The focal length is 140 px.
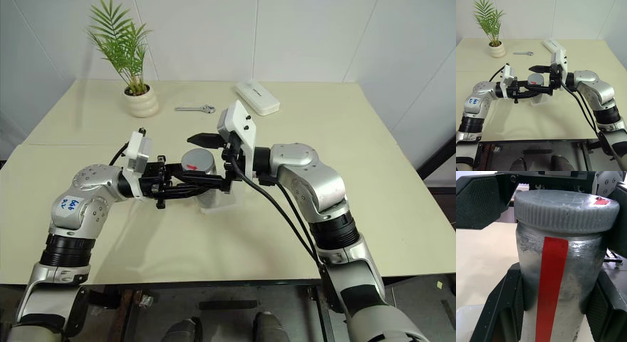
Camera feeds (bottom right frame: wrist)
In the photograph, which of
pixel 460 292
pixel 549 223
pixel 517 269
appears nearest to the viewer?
pixel 549 223

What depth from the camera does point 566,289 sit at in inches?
2.49

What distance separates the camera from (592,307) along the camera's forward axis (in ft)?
0.239

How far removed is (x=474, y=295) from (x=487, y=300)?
243mm

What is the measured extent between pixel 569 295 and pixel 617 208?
4.2 centimetres

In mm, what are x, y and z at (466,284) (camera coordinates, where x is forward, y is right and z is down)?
(301, -160, 60)

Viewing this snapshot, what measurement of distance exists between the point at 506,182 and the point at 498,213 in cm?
2.1

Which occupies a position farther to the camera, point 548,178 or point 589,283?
point 548,178

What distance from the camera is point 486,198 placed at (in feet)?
0.236

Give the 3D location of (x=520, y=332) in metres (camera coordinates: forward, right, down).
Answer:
(0.073, -0.011, 0.040)

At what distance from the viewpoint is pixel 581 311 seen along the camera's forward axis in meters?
0.076

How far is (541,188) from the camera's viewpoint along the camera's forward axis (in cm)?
10.1

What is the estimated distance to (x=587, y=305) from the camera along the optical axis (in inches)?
3.04

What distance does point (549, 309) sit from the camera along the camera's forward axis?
7.0 cm

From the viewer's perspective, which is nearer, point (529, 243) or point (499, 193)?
point (529, 243)

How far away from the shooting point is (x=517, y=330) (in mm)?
66

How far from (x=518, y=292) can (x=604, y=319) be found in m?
0.040

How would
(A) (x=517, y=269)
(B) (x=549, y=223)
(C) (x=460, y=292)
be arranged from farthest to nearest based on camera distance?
(C) (x=460, y=292)
(A) (x=517, y=269)
(B) (x=549, y=223)

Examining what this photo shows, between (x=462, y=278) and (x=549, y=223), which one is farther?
(x=462, y=278)

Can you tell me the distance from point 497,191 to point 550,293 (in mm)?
64

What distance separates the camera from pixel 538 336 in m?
0.082

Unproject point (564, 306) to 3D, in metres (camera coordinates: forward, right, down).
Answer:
(0.069, 0.011, 0.025)
